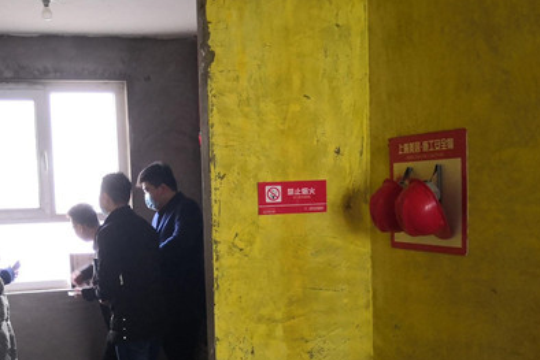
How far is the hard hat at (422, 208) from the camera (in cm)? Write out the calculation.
Endpoints: (419, 179), (419, 236)
Physical size ≈ 23.4 cm
Size in pixels = 236 - 179 = 57 px
Focal length ≈ 860 px
Depth = focal length * physical size / size in pixels = 860 * 23.4 / 57 = 353.1 cm
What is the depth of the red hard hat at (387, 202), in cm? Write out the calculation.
Endpoints: (386, 178), (384, 232)
Physical size ≈ 23.5 cm
Size in pixels = sqrt((386 - 384)^2 + (232 - 178)^2) = 54 px
Depth = focal length * physical size / size in pixels = 860 * 23.5 / 54 = 374.3 cm
